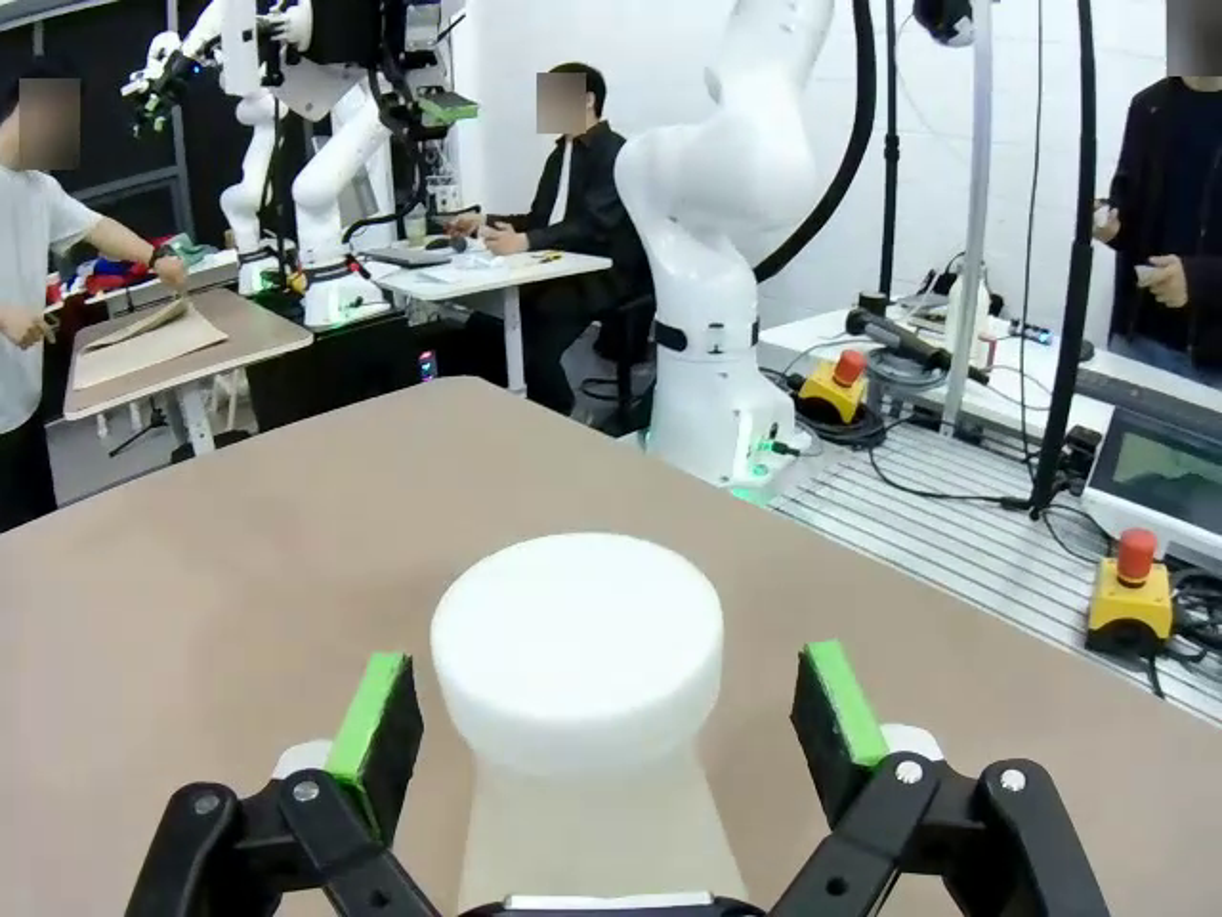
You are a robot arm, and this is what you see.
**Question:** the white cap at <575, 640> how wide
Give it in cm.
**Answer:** 4.9 cm

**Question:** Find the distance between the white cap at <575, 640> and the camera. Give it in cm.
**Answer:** 11.4 cm

